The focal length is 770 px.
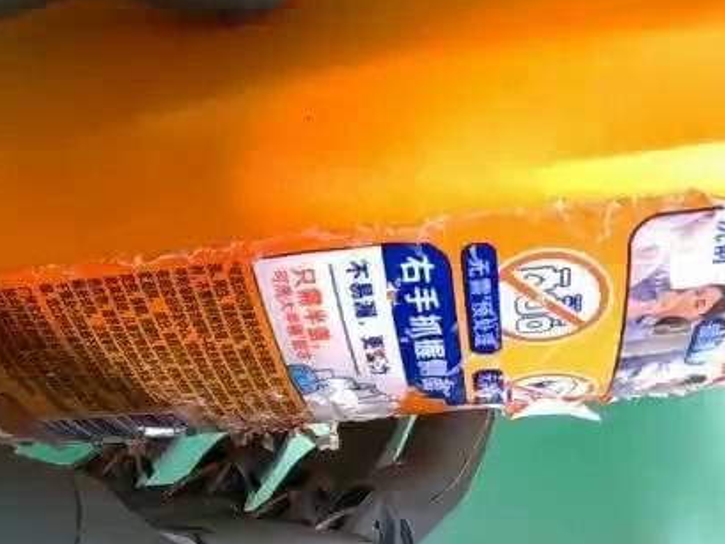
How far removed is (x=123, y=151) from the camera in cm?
12.0

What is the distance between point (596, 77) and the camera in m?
0.112

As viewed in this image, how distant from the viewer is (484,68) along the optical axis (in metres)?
0.113

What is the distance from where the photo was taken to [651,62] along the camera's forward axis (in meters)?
0.111

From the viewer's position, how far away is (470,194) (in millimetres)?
115

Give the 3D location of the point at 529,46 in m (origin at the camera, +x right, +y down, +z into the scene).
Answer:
(0.023, -0.032, 0.113)

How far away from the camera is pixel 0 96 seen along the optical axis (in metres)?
0.123

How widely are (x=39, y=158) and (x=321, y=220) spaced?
47 millimetres

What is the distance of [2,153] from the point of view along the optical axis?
0.402ft

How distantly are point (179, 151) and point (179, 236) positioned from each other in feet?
0.043

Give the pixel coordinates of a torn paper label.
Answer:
(452, 332)

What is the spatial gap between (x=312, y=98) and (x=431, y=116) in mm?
18

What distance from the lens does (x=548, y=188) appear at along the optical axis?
114 mm

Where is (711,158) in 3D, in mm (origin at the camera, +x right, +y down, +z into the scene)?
(49, -16, 112)
